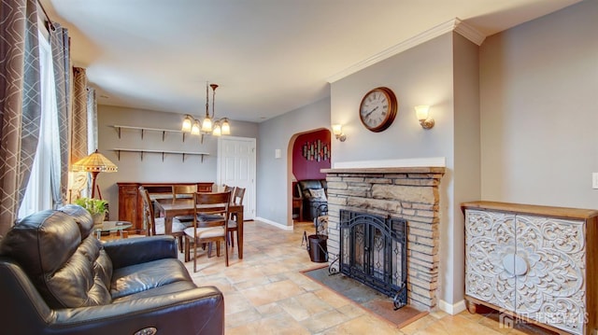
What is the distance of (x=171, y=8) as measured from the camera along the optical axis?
2.20 m

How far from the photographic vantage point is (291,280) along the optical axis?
10.2 ft

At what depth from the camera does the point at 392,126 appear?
2.91 m

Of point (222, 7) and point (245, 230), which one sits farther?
point (245, 230)

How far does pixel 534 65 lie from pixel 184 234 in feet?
13.4

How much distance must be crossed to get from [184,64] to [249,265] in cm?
261

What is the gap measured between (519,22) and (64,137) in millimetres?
4095

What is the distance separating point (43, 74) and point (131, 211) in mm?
3374

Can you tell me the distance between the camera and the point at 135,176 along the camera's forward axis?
5.58 metres

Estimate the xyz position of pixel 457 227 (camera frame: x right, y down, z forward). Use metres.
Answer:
(1.40, 0.53, 2.46)

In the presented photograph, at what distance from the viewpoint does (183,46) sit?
285 centimetres

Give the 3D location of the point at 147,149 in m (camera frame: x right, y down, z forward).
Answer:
(-3.09, -0.36, 5.68)

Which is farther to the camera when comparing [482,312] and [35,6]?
[482,312]

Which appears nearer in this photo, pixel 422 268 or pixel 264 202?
pixel 422 268

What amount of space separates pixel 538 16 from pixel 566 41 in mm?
309

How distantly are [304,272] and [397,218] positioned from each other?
4.45 feet

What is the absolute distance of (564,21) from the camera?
2.22m

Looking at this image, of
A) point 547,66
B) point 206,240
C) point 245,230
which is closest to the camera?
point 547,66

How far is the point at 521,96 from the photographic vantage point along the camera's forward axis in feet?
8.01

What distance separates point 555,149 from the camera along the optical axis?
227 cm

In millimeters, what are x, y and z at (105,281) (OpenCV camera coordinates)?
(-1308, 769, 1883)

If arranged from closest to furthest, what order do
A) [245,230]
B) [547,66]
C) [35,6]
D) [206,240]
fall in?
[35,6] → [547,66] → [206,240] → [245,230]

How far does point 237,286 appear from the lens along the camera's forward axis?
2971 millimetres
